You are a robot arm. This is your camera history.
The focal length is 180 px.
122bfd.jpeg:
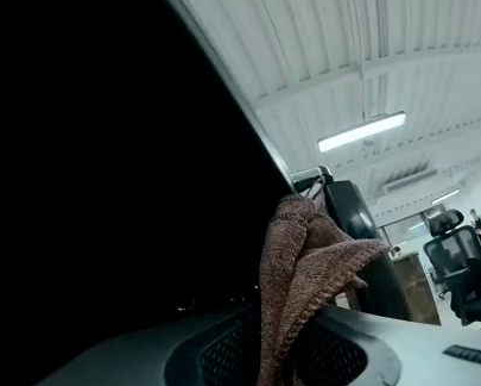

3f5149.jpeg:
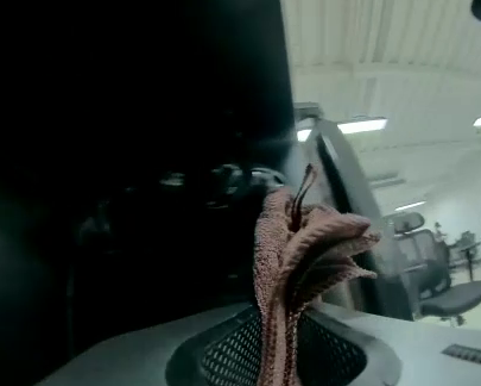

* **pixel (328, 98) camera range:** 6.0 ft
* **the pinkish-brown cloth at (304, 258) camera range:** 0.3 ft
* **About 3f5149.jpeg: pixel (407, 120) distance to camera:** 6.2 ft
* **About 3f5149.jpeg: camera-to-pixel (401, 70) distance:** 4.3 ft
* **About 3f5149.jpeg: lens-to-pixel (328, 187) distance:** 0.5 ft
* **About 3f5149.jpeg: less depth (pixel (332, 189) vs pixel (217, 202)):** Pixel (217, 202)
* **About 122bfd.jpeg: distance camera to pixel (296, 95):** 5.6 ft
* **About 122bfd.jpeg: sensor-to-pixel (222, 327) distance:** 0.2 ft
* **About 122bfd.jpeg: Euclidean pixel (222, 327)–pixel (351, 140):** 7.6 ft
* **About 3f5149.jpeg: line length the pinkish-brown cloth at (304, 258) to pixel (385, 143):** 11.3 ft
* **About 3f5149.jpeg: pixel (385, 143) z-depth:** 7.8 ft
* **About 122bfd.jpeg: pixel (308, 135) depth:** 7.2 ft
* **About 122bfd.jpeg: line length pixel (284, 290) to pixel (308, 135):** 8.0 ft
